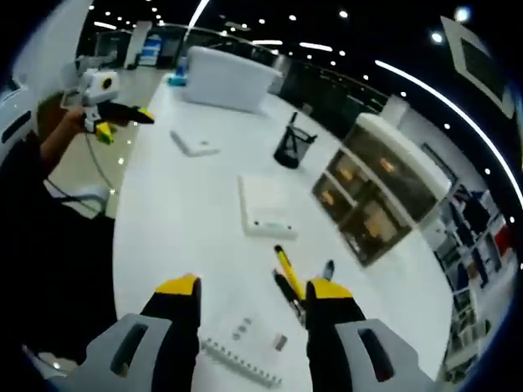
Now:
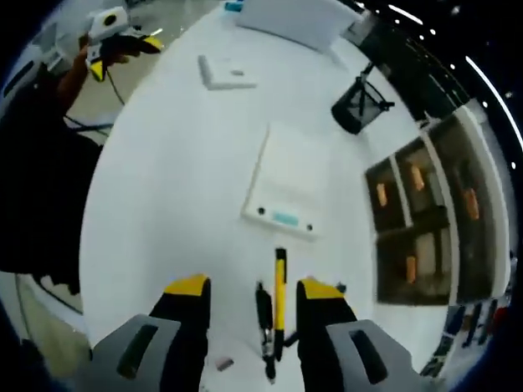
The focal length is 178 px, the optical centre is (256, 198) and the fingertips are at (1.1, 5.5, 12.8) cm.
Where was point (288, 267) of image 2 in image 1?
[287, 256]
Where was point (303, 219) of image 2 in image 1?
[284, 223]
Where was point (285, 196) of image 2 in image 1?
[268, 212]
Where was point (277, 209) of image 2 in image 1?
[266, 220]
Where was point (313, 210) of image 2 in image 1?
[288, 217]
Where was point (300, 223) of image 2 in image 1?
[283, 226]
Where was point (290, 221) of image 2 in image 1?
[276, 225]
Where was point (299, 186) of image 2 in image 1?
[273, 206]
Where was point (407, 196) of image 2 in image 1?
[345, 188]
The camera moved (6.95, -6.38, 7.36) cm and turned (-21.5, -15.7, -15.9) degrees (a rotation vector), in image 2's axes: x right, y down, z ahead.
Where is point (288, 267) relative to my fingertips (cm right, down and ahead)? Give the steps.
Same point in image 1: (287, 256)
Lens distortion: small
With the camera's turn undone = (287, 256) rotated by (21.5, 15.7, 15.9) degrees = (329, 203)
Parallax in y = 203 - 267 = -64 px
Pixels from centre = 203 - 198 = 5 px
Depth = (focal length × move down - pixels from centre × move ahead) / parallax = (178 × (-6.38) - 5 × 7.36) / (-64) = (-1135.64 - 36.8) / (-64) = -1172.44 / (-64) = 18.3 cm
Right of the camera ≈ 3.5 cm
Down from the camera ≈ 7.7 cm
Offset = (right, down, depth) - fingertips = (3.5, 7.7, 18.3) - (1.1, 5.5, 12.8) = (2.4, 2.2, 5.5) cm
Between the fingers? no
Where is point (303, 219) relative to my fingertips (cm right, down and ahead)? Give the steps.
Same point in image 1: (284, 223)
Lens distortion: small
With the camera's turn undone = (284, 223) rotated by (21.5, 15.7, 15.9) degrees = (339, 170)
Parallax in y = 170 - 219 = -49 px
Pixels from centre = 170 - 198 = -28 px
Depth = (focal length × move down - pixels from centre × move ahead) / parallax = (178 × (-6.38) - (-28) × 7.36) / (-49) = (-1135.64 - (-206.08)) / (-49) = -929.56 / (-49) = 19.0 cm
Right of the camera ≈ 5.2 cm
Down from the camera ≈ 2.3 cm
Offset = (right, down, depth) - fingertips = (5.2, 2.3, 19.0) - (1.1, 5.5, 12.8) = (4.1, -3.2, 6.2) cm
Between the fingers? no
